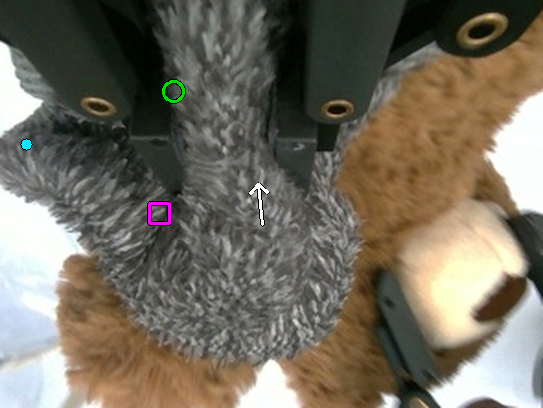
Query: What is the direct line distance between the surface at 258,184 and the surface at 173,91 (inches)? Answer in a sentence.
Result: The surface at 258,184 and the surface at 173,91 are 1 inch apart.
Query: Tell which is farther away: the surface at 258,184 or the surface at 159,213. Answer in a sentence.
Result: From the camera's viewpoint, the farther of the surface at 258,184 and the surface at 159,213 is the surface at 159,213.
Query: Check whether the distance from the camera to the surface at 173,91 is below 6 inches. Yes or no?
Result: yes
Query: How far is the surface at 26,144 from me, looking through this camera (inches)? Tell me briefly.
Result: The depth of the surface at 26,144 is 4 inches.
